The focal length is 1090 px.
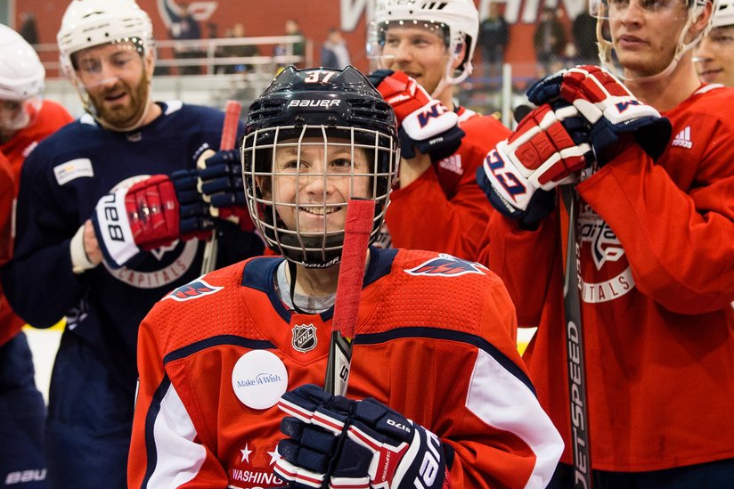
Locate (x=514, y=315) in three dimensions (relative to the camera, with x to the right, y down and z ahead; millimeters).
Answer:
(193, 93, 1440)

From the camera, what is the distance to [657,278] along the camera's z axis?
1719mm

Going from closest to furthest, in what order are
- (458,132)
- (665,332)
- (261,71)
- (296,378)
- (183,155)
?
1. (296,378)
2. (665,332)
3. (458,132)
4. (183,155)
5. (261,71)

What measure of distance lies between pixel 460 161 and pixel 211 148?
0.61 metres

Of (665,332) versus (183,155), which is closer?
(665,332)

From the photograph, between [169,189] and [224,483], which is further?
[169,189]

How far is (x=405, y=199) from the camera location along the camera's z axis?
2.20 metres

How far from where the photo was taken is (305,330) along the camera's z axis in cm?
138

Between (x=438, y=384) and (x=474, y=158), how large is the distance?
41.4 inches

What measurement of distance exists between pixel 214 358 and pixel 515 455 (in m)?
0.40

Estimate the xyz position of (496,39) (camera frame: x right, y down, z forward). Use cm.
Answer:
(141, -223, 1189)

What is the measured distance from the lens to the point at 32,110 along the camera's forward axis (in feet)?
11.9

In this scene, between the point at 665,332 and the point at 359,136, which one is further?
the point at 665,332

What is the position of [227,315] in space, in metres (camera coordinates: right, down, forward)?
(-0.18, 0.09, 1.41)

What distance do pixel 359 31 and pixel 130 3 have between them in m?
10.4

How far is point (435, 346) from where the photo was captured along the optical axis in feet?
4.45

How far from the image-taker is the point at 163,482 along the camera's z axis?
1374 millimetres

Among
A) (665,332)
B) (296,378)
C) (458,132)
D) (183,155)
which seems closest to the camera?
(296,378)

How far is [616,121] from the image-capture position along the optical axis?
173 centimetres

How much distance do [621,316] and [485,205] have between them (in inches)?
19.5

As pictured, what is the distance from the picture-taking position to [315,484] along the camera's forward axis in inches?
46.6

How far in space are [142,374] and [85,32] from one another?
1303 millimetres

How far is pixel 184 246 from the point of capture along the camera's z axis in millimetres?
2488
